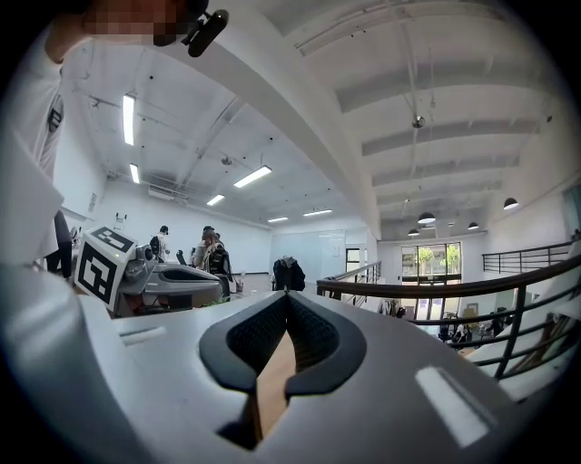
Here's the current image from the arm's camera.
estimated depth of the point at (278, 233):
6.36 m
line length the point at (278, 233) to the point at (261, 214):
1.18 m
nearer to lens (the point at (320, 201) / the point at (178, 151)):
the point at (178, 151)
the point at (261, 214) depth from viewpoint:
6.32 m
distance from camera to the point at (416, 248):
4.27 m
